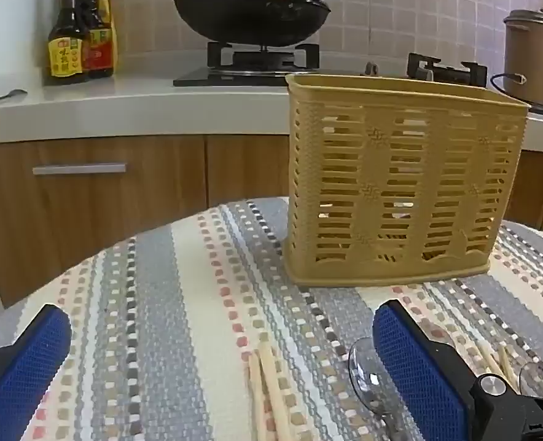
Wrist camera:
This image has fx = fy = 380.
Input: The spot at pixel (312, 233) and the spot at pixel (14, 250): which is further from the camera?
Output: The spot at pixel (14, 250)
Input: In this picture, how far from the camera is the spot at pixel (62, 82)?
Output: Roughly 66.8 centimeters
Input: i need the depth for the spot at pixel (505, 320)
Output: Roughly 23.9 centimeters
Input: Distance of the spot at pixel (267, 11) from the lens?
Output: Roughly 55.6 centimeters
Input: Q: distance between the spot at pixel (481, 37) and the spot at pixel (62, 157)?
Output: Roughly 118.1 centimeters
